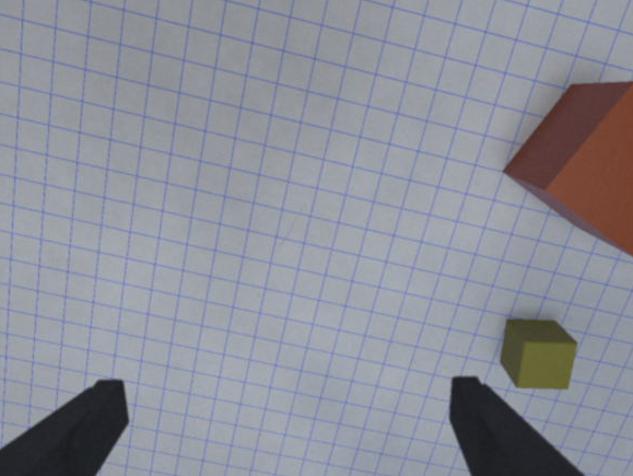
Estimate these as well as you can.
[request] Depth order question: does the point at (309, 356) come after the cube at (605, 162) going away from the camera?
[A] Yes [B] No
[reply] [A] Yes
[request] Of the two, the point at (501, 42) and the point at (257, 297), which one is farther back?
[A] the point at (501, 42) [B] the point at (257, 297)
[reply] [B] the point at (257, 297)
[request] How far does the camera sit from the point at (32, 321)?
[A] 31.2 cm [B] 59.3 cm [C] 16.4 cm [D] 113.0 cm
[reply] [A] 31.2 cm
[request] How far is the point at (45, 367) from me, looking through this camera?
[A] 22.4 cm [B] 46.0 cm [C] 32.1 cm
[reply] [C] 32.1 cm
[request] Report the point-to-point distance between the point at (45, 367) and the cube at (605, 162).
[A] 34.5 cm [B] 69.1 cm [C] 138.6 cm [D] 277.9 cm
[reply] [A] 34.5 cm
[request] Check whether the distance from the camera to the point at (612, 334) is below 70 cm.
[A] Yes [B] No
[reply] [A] Yes
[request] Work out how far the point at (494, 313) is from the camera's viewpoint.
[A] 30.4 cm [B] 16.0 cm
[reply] [A] 30.4 cm
